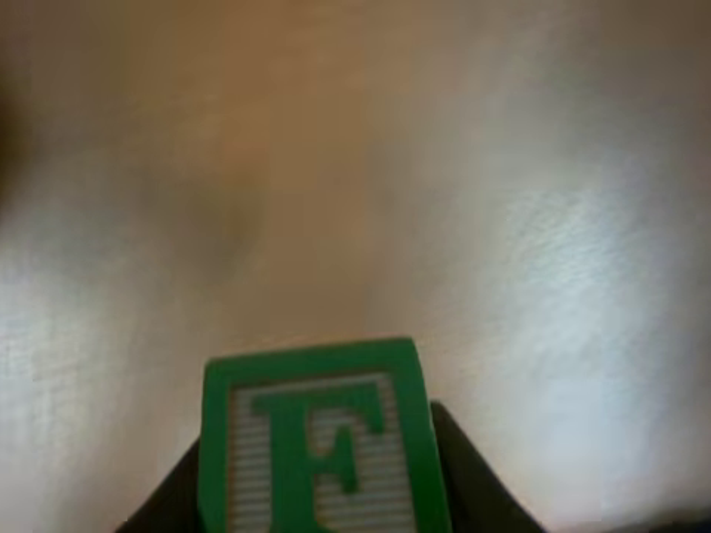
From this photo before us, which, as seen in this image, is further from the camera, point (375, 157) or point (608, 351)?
point (608, 351)

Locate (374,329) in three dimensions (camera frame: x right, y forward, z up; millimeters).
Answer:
(5, 140, -18)

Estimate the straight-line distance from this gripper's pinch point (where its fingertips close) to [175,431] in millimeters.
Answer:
77

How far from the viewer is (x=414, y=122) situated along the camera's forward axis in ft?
0.354

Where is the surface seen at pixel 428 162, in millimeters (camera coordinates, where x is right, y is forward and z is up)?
(17, 114, 24)

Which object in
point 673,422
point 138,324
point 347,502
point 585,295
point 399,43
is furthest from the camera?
point 673,422

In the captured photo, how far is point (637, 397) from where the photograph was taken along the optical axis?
7.08 inches

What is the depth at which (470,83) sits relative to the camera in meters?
0.105

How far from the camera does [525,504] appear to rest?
21.1 centimetres

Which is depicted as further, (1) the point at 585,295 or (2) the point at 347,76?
(1) the point at 585,295

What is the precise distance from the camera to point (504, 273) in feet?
0.449

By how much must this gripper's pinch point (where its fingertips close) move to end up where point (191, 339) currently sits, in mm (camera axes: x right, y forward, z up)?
(-37, 36, 13)

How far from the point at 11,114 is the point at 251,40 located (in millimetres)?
51

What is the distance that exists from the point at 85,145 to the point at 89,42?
0.021m

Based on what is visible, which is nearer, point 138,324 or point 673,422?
point 138,324

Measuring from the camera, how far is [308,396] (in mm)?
70

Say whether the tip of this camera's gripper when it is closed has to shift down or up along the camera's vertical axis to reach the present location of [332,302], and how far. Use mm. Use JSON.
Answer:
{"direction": "up", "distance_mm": 24}

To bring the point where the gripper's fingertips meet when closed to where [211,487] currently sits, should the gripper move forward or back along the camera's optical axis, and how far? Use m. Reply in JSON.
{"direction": "back", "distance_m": 0.031}

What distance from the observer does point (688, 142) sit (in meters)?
0.124

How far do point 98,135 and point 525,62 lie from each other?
92 mm

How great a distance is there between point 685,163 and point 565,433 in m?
0.106

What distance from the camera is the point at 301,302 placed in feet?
0.427

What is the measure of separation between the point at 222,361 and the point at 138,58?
62 mm

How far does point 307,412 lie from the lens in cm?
6.8

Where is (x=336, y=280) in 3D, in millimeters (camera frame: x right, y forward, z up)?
(-5, 128, -4)

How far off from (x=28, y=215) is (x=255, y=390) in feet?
0.243

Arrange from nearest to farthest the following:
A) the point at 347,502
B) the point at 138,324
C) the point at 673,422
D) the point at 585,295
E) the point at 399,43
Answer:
the point at 347,502 → the point at 399,43 → the point at 138,324 → the point at 585,295 → the point at 673,422
